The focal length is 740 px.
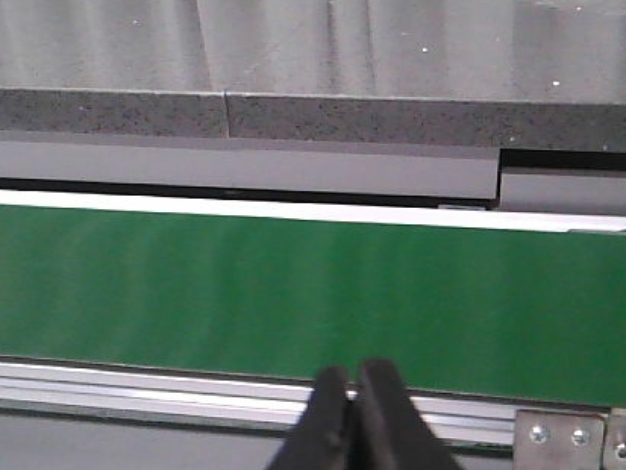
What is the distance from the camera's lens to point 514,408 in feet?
0.967

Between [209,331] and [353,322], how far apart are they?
66mm

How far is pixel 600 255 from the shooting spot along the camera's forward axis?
394 mm

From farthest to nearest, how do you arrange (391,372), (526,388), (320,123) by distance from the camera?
(320,123)
(526,388)
(391,372)

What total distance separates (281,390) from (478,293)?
0.375 feet

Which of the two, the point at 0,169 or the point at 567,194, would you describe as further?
the point at 0,169

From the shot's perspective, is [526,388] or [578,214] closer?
[526,388]

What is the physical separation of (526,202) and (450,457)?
55.2 centimetres

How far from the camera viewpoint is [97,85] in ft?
2.088

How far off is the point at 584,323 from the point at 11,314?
268mm

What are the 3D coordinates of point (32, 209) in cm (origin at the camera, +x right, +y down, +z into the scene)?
(-17.3, -1.6, 47.4)

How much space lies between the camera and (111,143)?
0.655 m

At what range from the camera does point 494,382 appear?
30.2 centimetres

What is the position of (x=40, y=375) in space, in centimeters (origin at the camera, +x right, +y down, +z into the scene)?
(-11.8, 6.0, 33.3)

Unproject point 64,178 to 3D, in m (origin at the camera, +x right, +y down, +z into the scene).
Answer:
(-0.223, -0.051, 0.684)

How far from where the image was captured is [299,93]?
59.9 cm

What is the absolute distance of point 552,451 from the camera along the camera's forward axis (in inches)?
11.59

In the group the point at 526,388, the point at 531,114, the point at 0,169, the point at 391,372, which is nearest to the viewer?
the point at 391,372

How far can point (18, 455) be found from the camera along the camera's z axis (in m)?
0.382

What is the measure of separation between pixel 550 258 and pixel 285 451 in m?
0.331

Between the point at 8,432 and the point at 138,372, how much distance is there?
118 millimetres

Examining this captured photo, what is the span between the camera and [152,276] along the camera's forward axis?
39.3 cm
